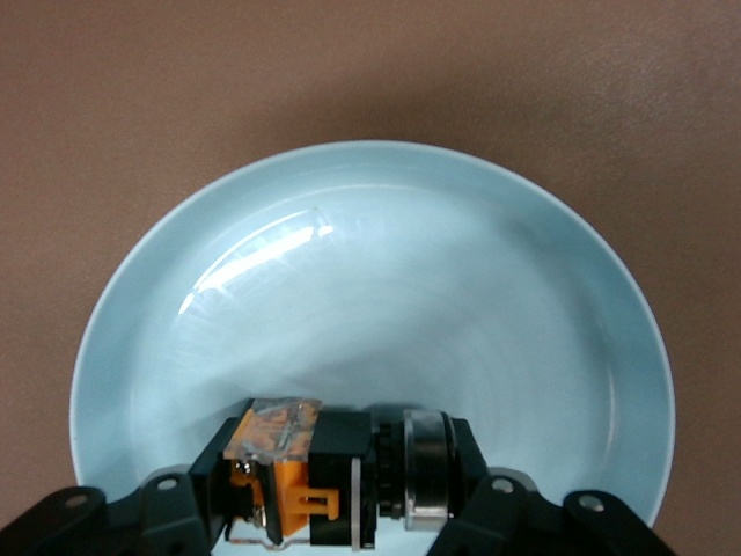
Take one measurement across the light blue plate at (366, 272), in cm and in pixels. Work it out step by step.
Physical span ≈ 16.6 cm
Opposite edges: (93, 313), (660, 338)
Span in pixels = √((660 - 93)² + (338 - 313)²) = 568 px
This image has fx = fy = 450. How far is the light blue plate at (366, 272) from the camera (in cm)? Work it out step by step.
Distance = focal length · physical span / span in pixels = 450 · 16.6 / 568 = 13.2 cm
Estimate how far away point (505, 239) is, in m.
0.134
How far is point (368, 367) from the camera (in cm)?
14.3
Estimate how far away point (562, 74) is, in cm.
13.4
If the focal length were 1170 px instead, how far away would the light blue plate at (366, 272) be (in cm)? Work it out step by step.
Distance = focal length · physical span / span in pixels = 1170 · 16.6 / 568 = 34.2 cm
